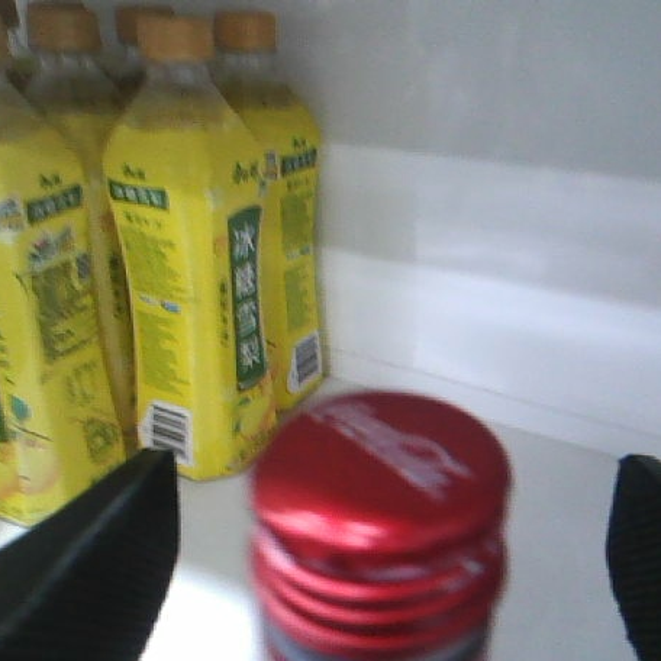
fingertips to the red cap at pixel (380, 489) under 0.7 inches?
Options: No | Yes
No
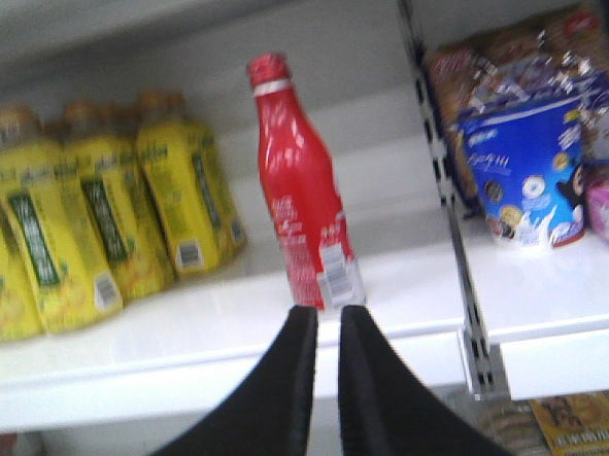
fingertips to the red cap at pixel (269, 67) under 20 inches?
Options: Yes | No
Yes
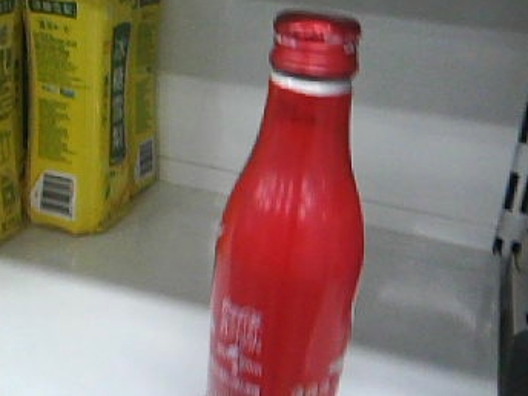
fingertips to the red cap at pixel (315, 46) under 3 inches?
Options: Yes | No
No
